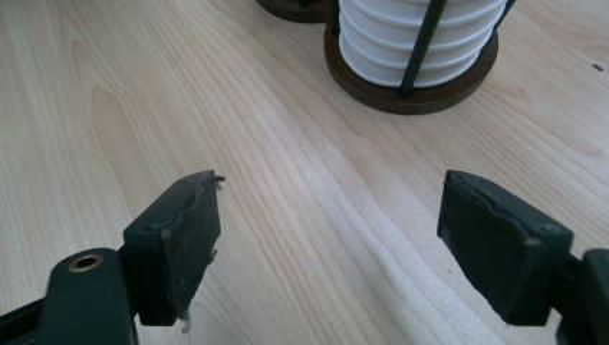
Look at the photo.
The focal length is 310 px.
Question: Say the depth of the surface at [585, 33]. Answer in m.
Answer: 0.200 m

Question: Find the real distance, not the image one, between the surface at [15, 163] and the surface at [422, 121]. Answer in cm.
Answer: 26.6 cm

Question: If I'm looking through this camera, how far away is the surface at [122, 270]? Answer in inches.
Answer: 2.5 in

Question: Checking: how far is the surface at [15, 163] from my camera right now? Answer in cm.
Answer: 20.7 cm

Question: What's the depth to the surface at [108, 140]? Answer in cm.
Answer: 20.7 cm

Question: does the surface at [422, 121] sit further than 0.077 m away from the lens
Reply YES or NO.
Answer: YES

